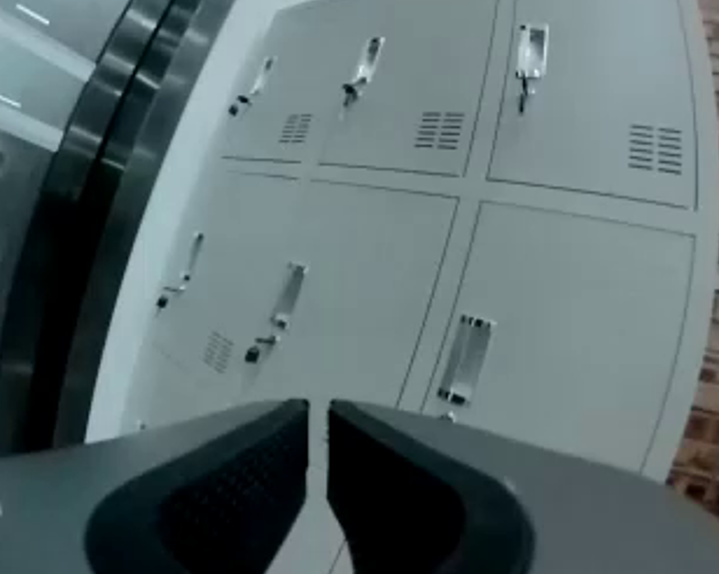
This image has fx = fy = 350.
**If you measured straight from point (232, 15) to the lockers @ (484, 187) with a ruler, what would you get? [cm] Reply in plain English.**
Measured in 3D, the distance from point (232, 15) to the lockers @ (484, 187) is 76.1 cm.

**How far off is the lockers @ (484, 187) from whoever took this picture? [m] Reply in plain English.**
Looking through the camera, the lockers @ (484, 187) is about 0.443 m away.

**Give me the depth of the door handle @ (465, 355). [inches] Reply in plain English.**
The door handle @ (465, 355) is at a depth of 16.8 in.

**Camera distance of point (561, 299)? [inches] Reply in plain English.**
Point (561, 299) is at a depth of 15.2 in.

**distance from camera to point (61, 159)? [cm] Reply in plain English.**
Point (61, 159) has a depth from the camera of 62.8 cm.

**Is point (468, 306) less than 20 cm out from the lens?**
No

